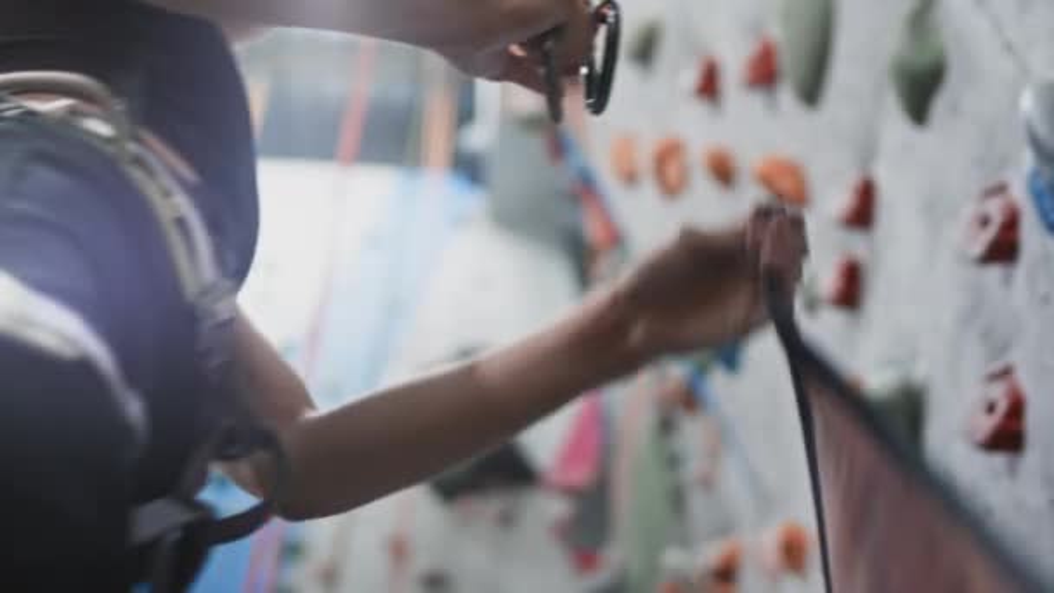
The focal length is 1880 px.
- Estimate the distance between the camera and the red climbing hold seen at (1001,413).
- approximately 2.42 metres
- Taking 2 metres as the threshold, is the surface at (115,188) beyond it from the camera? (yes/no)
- no
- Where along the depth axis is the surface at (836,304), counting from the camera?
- approximately 2.96 metres
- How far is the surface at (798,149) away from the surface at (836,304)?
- approximately 0.31 metres
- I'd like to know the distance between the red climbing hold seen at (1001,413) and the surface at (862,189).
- approximately 0.54 metres
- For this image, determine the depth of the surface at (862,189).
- approximately 2.85 metres
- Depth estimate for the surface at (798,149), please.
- approximately 3.13 metres
